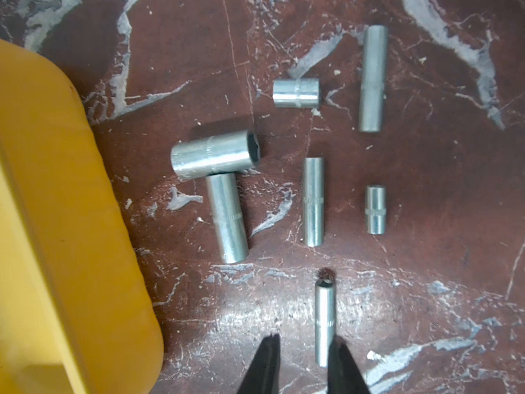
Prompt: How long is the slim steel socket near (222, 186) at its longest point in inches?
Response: 1.9

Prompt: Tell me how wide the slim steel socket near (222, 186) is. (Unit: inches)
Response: 0.7

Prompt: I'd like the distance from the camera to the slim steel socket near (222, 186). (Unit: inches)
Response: 6.1

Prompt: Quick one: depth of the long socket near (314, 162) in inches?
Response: 5.8

